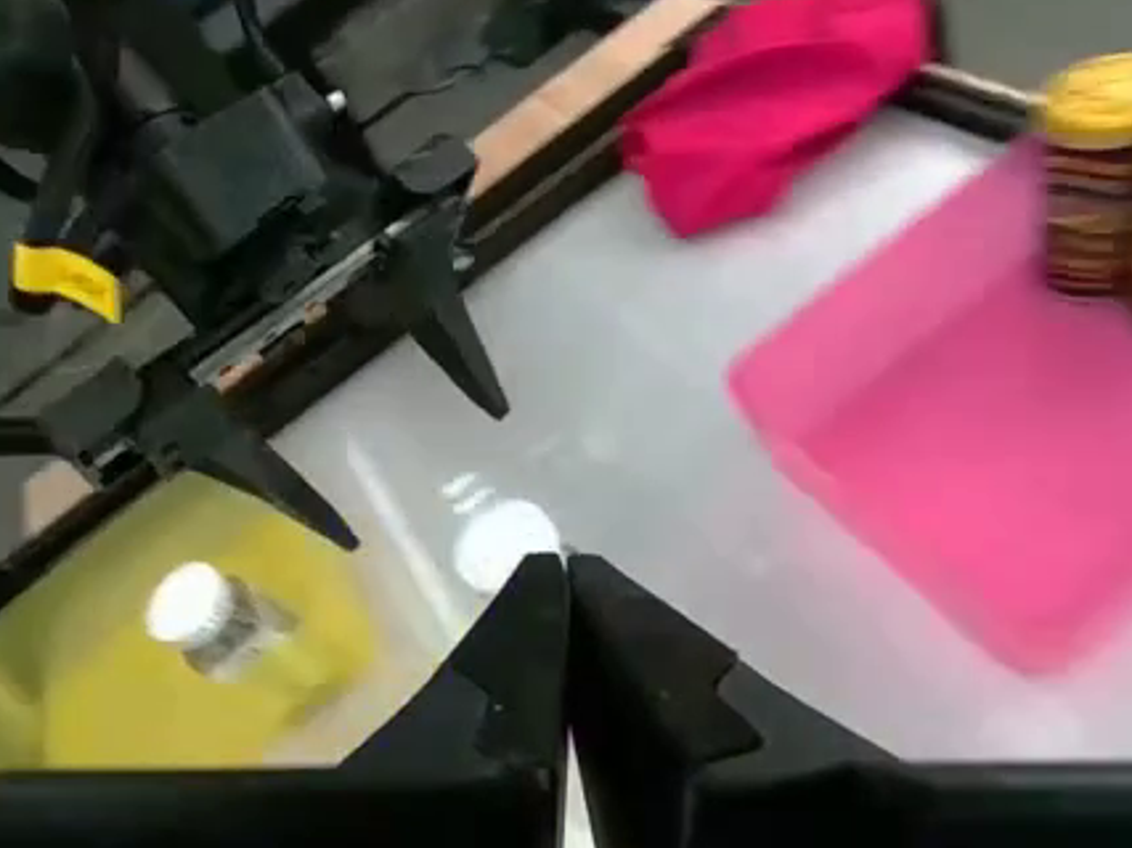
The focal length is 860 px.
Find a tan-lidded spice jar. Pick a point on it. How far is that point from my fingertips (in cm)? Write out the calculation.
Where the fingertips would meet: at (573, 590), depth ≈ 10.9 cm
Tan-lidded spice jar: at (1114, 94), depth ≈ 35.2 cm
Forward = object depth - fingertip depth = 35.2 - 10.9 = 24.3 cm
Right of the fingertips ≈ 24.7 cm
Down from the fingertips ≈ -16.3 cm
Distance = sqrt(forward^2 + right^2 + down^2) = sqrt(24.3^2 + 24.7^2 + (-16.3)^2) = 38.3 cm
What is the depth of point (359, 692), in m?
0.49
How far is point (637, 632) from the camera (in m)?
0.08
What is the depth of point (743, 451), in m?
0.47
